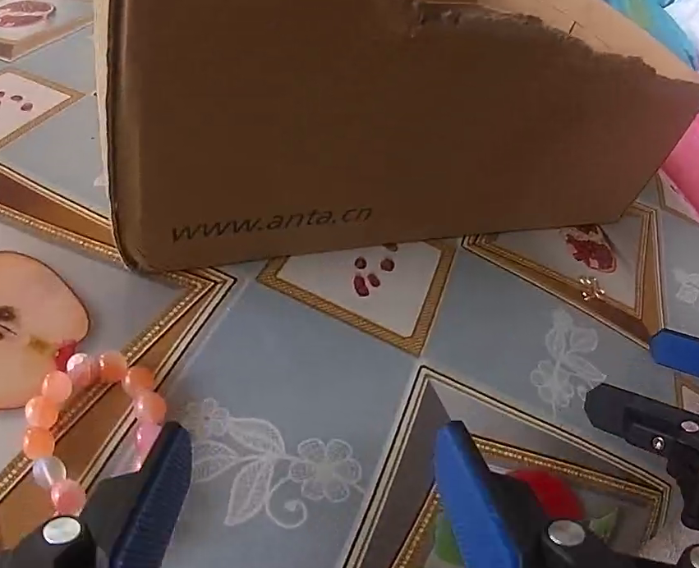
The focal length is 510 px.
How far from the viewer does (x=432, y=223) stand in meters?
0.217

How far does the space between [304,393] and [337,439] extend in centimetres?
1.9

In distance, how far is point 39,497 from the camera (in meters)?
0.111

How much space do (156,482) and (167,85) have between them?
0.308ft

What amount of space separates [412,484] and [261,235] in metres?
0.100

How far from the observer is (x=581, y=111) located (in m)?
0.190

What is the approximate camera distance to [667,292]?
10.64 inches

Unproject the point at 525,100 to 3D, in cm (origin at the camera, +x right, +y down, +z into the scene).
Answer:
(6.6, -6.9, 17.2)

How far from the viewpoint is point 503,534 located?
74 millimetres

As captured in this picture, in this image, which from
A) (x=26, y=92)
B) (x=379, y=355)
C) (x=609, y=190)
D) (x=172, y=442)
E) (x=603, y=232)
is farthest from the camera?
(x=603, y=232)

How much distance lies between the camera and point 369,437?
15.7 cm

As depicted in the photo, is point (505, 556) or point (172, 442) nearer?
point (505, 556)

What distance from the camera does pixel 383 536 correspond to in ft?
0.449

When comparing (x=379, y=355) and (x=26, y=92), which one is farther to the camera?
(x=26, y=92)

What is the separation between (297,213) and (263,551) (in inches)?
4.42

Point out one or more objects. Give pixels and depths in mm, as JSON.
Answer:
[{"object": "open brown cardboard box", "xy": [373, 104], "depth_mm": 149}]

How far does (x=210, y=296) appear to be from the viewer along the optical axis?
17.4 centimetres

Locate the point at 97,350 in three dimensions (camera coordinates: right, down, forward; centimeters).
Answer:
(-8.1, 2.1, 14.7)
